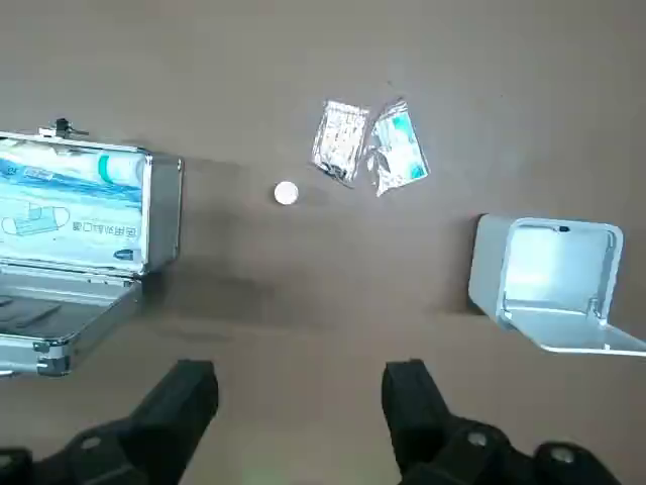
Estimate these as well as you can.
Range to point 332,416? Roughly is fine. 26 in.
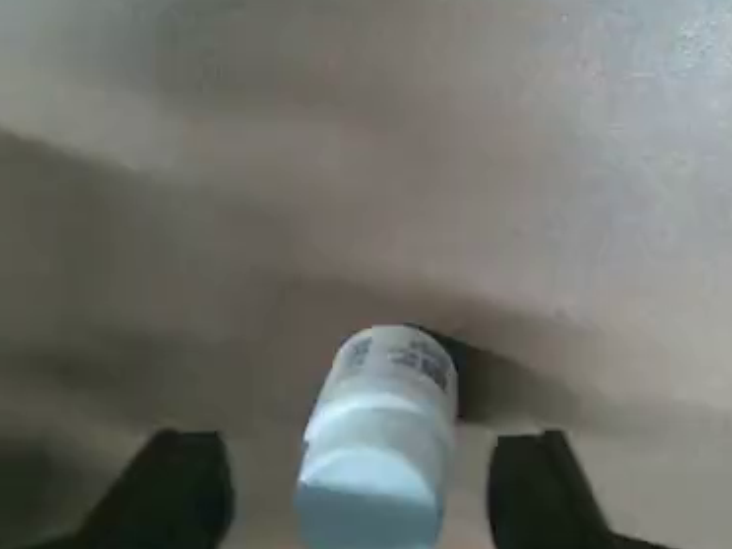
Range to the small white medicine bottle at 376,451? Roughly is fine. 5 in.
